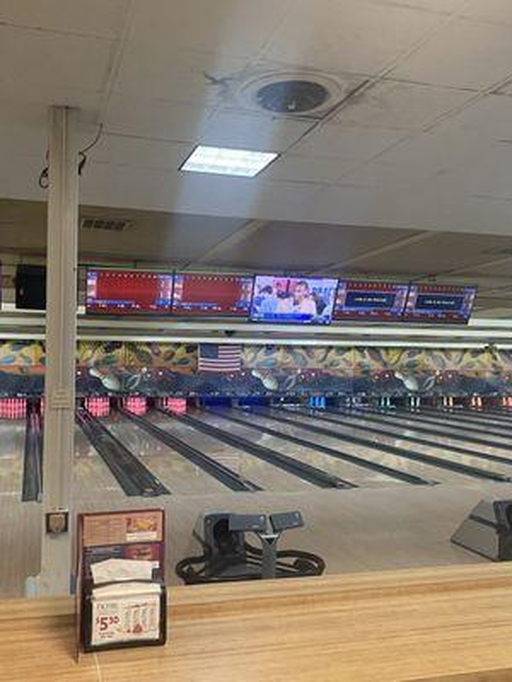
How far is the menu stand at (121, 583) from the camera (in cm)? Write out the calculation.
Edge pixels: (119, 510), (119, 648)
Real span ~ 31.3 cm
Span in the image = 648 - 510 = 138 px
Focal length ~ 670 px
Distance = focal length * real span / span in the image = 670 * 31.3 / 138 = 152.0 cm
